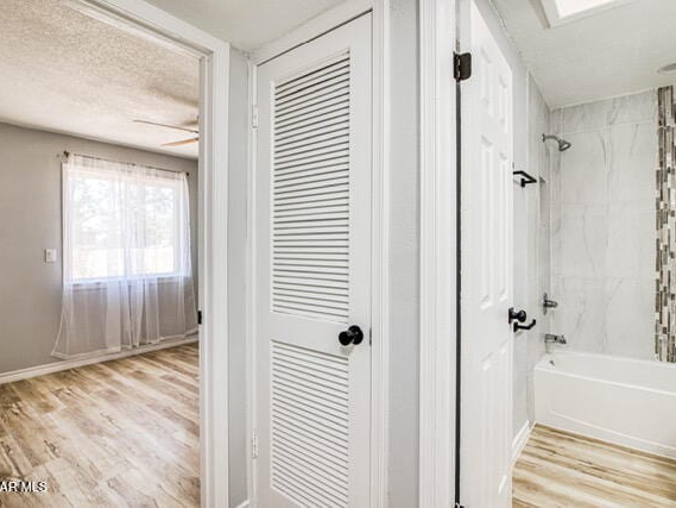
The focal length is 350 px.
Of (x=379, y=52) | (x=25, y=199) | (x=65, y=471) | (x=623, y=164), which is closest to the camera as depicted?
(x=379, y=52)

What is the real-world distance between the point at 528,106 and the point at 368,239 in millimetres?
1738

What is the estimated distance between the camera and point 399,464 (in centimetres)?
118

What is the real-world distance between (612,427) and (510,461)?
1.26m

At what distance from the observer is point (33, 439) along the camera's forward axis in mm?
2439

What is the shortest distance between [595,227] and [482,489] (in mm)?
2424

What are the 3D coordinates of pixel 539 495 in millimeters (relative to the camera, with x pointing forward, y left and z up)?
(1773, -1032, -1230)

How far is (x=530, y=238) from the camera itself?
231 cm

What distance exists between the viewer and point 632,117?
2602mm

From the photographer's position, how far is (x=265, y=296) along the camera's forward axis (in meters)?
1.61

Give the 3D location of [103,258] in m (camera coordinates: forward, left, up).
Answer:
(4.00, 2.61, -0.05)

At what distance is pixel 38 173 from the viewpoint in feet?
11.9

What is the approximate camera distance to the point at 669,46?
200cm

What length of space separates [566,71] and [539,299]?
5.12 ft

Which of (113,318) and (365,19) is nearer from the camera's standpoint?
(365,19)

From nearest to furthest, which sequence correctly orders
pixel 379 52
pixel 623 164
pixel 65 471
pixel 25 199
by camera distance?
1. pixel 379 52
2. pixel 65 471
3. pixel 623 164
4. pixel 25 199

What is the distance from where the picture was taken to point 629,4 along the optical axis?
1625 millimetres

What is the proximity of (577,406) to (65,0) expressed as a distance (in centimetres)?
339

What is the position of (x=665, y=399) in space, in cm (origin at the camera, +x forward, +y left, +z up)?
(209, -199, -88)

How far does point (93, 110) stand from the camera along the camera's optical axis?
10.1 feet

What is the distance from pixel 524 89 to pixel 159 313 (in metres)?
4.49

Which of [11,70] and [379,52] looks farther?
[11,70]

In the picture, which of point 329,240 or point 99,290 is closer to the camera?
point 329,240
